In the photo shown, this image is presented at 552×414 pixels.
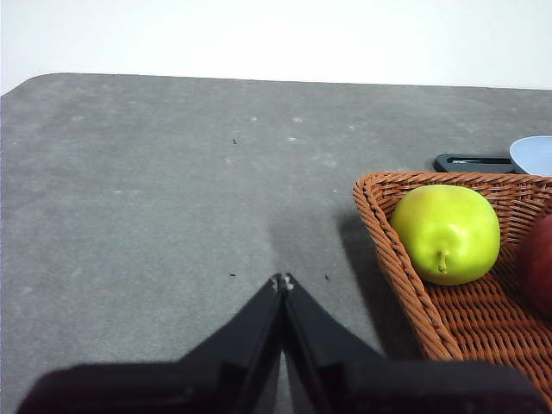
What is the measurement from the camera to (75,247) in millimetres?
321

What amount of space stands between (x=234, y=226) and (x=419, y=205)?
0.548ft

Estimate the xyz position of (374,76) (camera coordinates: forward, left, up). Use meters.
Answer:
(0.766, -0.180, 0.256)

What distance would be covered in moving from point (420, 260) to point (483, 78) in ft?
2.25

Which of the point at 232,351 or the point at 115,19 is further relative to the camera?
the point at 115,19

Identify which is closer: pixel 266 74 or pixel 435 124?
pixel 435 124

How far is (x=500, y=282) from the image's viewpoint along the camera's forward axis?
0.30 m

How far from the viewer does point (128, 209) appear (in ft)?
1.22

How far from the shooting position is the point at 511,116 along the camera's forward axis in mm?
658

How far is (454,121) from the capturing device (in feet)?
2.05

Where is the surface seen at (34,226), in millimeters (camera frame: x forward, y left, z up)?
(341, 214, -16)

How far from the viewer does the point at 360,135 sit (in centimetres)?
55.4

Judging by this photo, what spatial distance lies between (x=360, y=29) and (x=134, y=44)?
0.40 meters

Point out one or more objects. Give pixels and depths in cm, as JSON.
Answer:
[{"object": "basket", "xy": [388, 233], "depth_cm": 25.5}]

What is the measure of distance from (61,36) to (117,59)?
0.308 ft

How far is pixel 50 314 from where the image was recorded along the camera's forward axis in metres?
0.26

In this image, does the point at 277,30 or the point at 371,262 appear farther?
the point at 277,30

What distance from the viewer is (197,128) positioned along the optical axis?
1.775 feet
